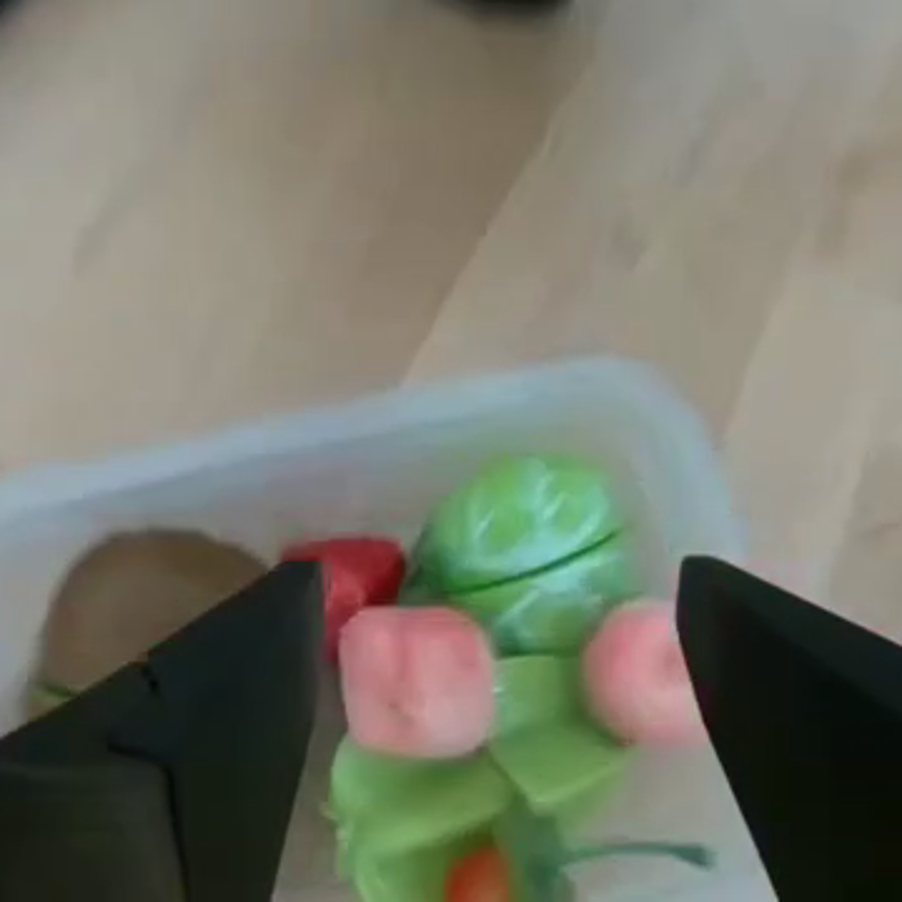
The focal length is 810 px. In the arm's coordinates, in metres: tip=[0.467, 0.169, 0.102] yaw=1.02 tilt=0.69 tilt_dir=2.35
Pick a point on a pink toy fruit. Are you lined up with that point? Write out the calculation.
Pink toy fruit: pixel (414, 650)
Spot straight below the gripper: (433, 639)
Gap right in the picture ≈ -0.003 m
Gap up in the picture ≈ -0.002 m
Picture right, in the arm's axes = (cos(yaw), sin(yaw)) = (cos(1.02), sin(1.02)) = (0.523, 0.852)
Picture up, in the arm's axes = (-sin(yaw), cos(yaw)) = (-0.852, 0.523)
Move = gap right × picture right + gap up × picture up = -0.003 × (0.523, 0.852) + (-0.002) × (-0.852, 0.523) = (0.000, -0.004) m
Target = tip + move = (0.467, 0.169) + (0.000, -0.004) = (0.467, 0.165) m
Distance to move = √(0.000² + (-0.004)²) = 0.004 m
Lined up (within 0.02 m)? 0.004 < 0.02, so yes
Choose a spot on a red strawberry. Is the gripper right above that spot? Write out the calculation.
Red strawberry: pixel (364, 562)
Spot straight below the gripper: (433, 639)
Gap right in the picture ≈ -0.013 m
Gap up in the picture ≈ 0.017 m
Picture right, in the arm's axes = (cos(yaw), sin(yaw)) = (cos(1.02), sin(1.02)) = (0.523, 0.852)
Picture up, in the arm's axes = (-sin(yaw), cos(yaw)) = (-0.852, 0.523)
Move = gap right × picture right + gap up × picture up = -0.013 × (0.523, 0.852) + 0.017 × (-0.852, 0.523) = (-0.021, -0.002) m
Target = tip + move = (0.467, 0.169) + (-0.021, -0.002) = (0.446, 0.167) m
Distance to move = √((-0.021)² + (-0.002)²) = 0.021 m
Lined up (within 0.02 m)? 0.021 ≥ 0.02, so no
